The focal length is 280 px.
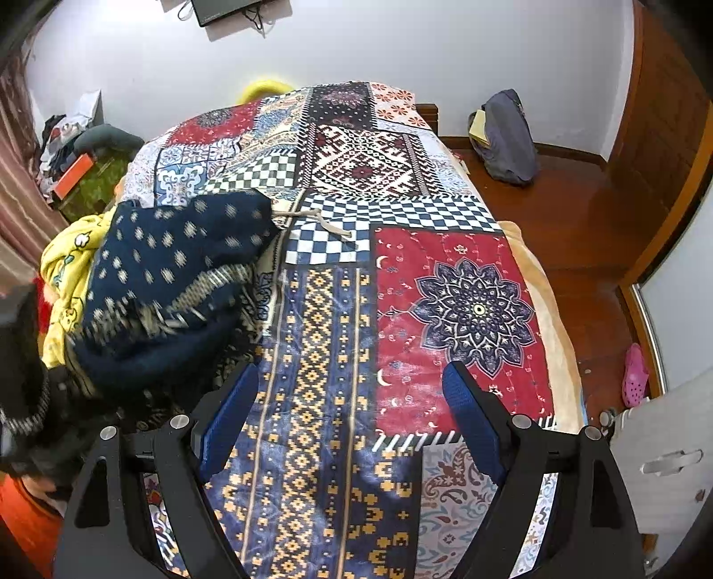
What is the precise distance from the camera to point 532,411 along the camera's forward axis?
16.7cm

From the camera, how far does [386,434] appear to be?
17.9 centimetres

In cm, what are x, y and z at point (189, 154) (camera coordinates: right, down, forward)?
(-35.9, -31.9, 49.0)

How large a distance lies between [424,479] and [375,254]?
203 mm

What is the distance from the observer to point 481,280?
239 millimetres

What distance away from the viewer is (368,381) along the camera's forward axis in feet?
0.672

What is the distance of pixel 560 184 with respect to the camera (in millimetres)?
1060

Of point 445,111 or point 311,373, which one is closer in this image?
point 311,373

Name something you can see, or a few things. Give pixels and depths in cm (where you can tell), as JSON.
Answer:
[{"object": "yellow blanket", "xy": [67, 271]}, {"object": "bare patchwork bedspread", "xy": [468, 307], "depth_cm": 22.3}]

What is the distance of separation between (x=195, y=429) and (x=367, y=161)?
46.0 cm

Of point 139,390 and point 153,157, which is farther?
point 153,157

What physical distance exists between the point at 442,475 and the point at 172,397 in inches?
7.70

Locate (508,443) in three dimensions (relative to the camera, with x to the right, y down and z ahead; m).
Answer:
(0.046, 0.043, 0.060)

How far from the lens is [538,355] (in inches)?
7.66

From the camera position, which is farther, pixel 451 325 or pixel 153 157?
pixel 153 157

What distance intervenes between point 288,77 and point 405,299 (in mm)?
1315

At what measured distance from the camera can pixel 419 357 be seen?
205mm

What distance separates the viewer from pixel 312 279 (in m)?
0.259
